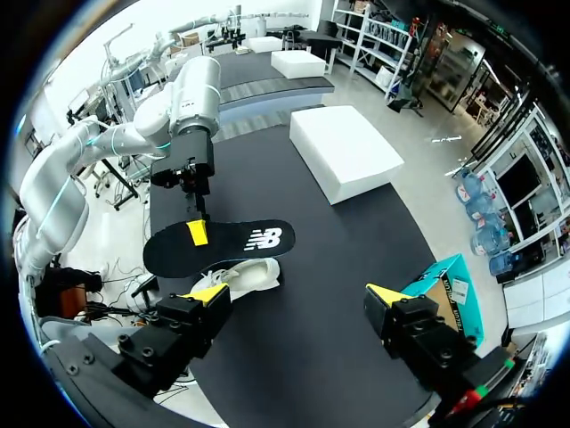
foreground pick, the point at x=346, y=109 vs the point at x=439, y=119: the point at x=346, y=109
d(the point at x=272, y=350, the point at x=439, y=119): 4512 mm
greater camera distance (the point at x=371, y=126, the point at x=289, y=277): the point at x=371, y=126
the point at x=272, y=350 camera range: 447 mm
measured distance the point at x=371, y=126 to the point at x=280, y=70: 986 mm
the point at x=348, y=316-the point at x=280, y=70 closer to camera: the point at x=348, y=316
